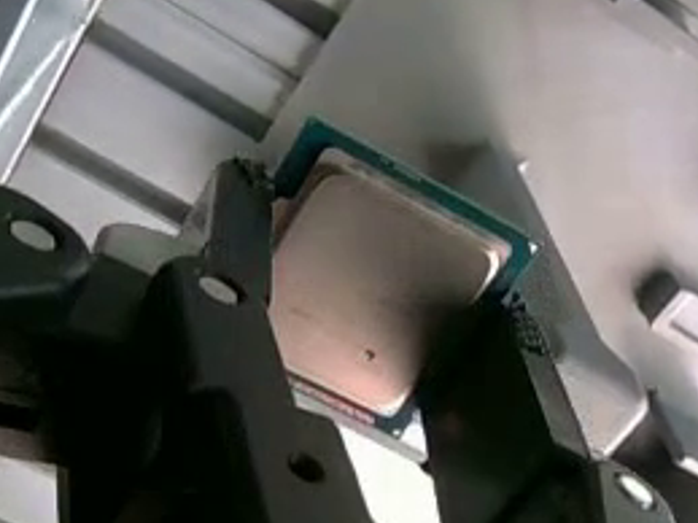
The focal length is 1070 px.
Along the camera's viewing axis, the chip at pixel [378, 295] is 14.7 centimeters out.
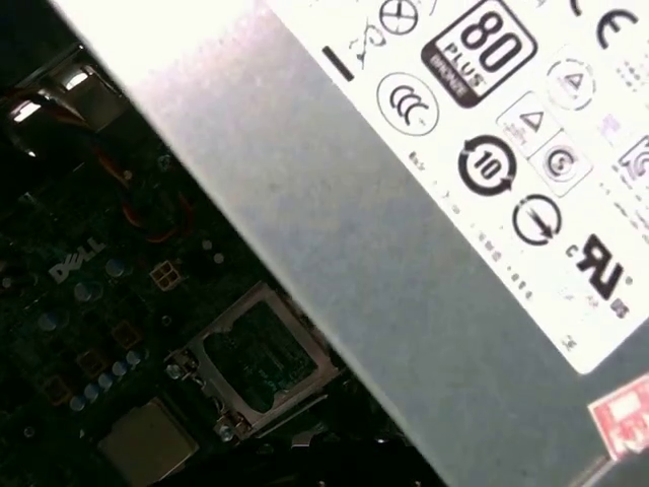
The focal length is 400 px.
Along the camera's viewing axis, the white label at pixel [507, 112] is 4.5 centimeters out.
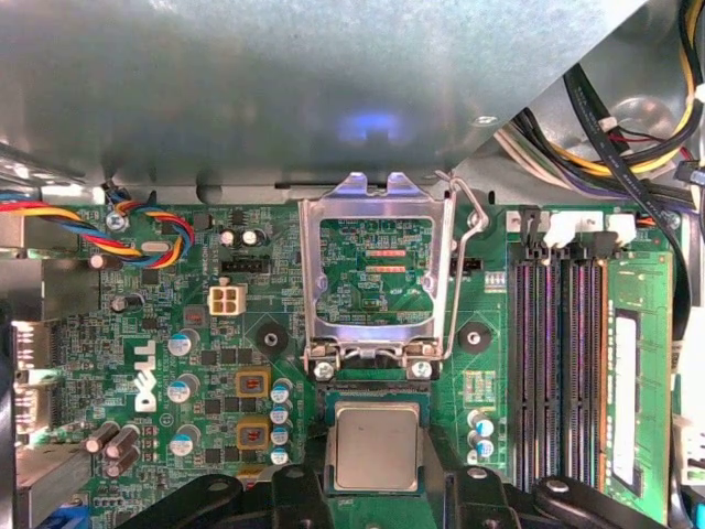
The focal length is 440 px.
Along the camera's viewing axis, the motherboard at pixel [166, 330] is 16.1 centimeters out.
